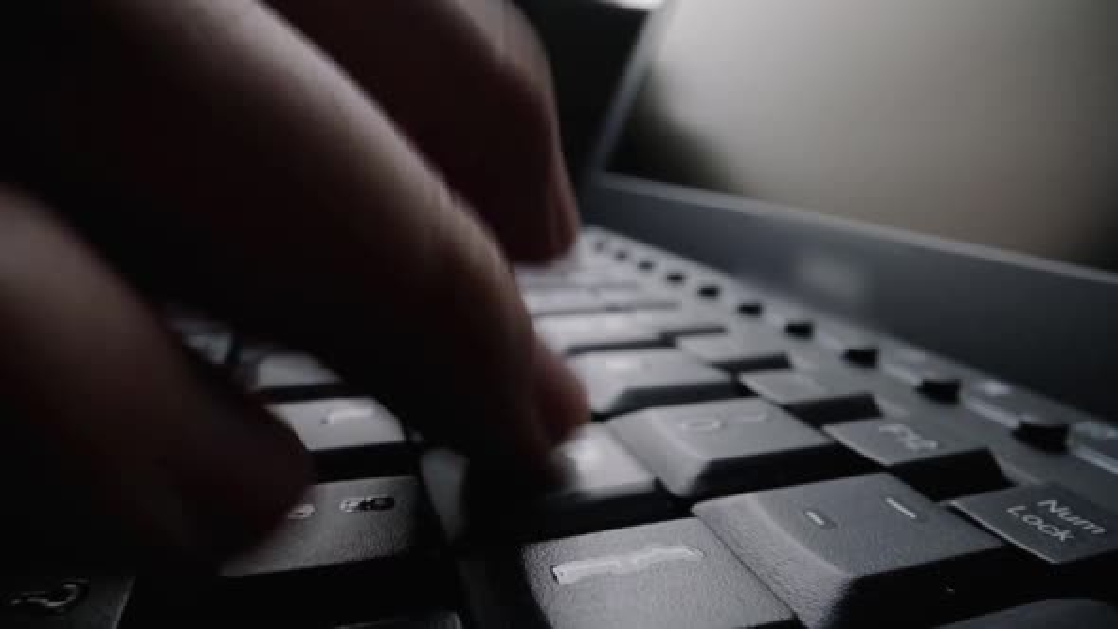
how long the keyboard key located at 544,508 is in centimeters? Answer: 1.7
